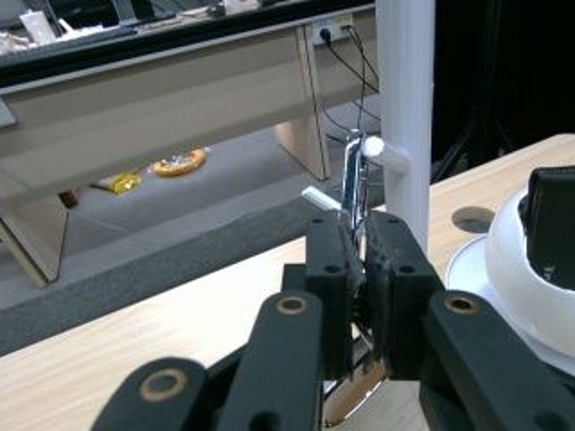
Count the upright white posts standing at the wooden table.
One
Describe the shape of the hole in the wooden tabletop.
The hole in the tabletop is round.
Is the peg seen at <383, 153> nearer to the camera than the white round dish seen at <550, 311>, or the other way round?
The peg
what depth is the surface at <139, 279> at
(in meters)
1.45 m
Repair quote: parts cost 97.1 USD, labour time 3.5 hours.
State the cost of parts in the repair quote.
97.1 USD
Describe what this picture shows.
A black gripper holds a shiny metal object by a white post above a light wooden table, with white dishware holding a black item on the right and a desk and grey carpet in the background.
